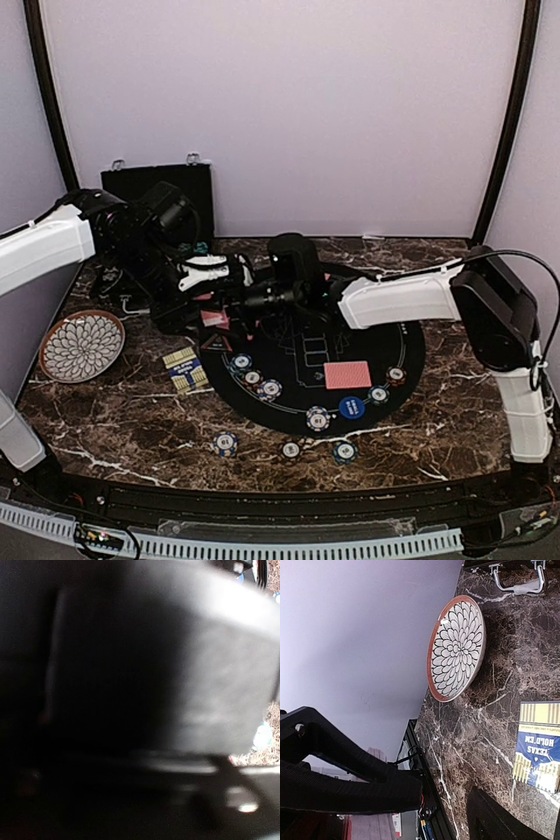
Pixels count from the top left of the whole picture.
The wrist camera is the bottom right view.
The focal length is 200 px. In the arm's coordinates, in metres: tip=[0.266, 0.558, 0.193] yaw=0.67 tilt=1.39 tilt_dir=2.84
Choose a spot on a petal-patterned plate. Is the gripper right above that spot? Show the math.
Petal-patterned plate: at (456, 647)
Where the gripper would land: (559, 779)
Error right in the image ≈ -0.130 m
Error up in the image ≈ 0.278 m
Image right, in the arm's axes = (cos(yaw), sin(yaw)) = (cos(0.67), sin(0.67)) = (0.784, 0.621)
Image up, in the arm's axes = (-sin(yaw), cos(yaw)) = (-0.621, 0.784)
Move = error right × image right + error up × image up = -0.130 × (0.784, 0.621) + 0.278 × (-0.621, 0.784) = (-0.275, 0.137) m
Target = tip + move = (0.266, 0.558) + (-0.275, 0.137) = (-0.009, 0.695) m
Distance to move = √((-0.275)² + 0.137²) = 0.307 m
Lined up (within 0.02 m)? 0.307 ≥ 0.02, so no
